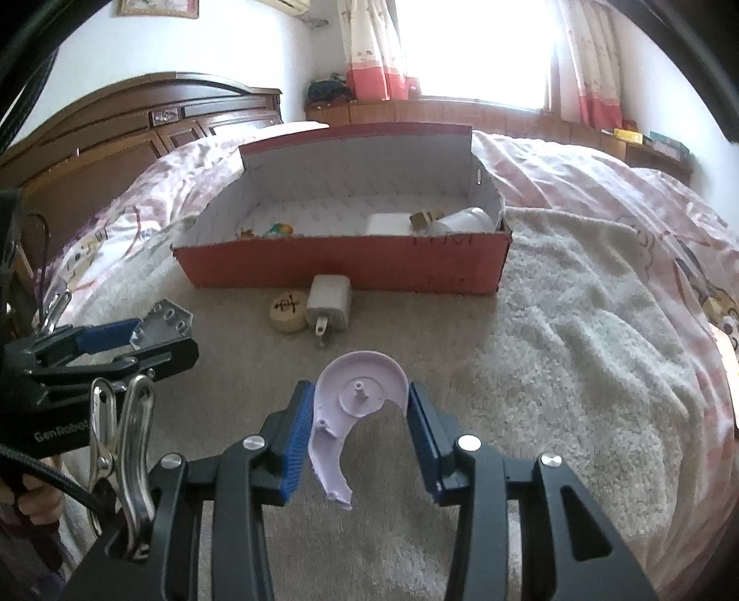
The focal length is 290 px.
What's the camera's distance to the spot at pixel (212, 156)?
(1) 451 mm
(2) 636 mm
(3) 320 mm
2
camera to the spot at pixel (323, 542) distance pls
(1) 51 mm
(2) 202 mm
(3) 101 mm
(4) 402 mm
3
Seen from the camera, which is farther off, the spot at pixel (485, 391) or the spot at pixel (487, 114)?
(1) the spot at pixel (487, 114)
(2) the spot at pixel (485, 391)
1
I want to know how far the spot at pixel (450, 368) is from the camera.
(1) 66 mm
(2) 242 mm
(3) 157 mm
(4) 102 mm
3
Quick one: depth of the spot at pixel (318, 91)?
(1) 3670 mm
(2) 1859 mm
2
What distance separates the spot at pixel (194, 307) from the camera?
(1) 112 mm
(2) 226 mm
2
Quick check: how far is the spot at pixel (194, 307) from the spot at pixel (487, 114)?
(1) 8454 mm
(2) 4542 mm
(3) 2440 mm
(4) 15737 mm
3
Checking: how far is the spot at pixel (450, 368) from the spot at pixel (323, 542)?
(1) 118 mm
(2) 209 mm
1
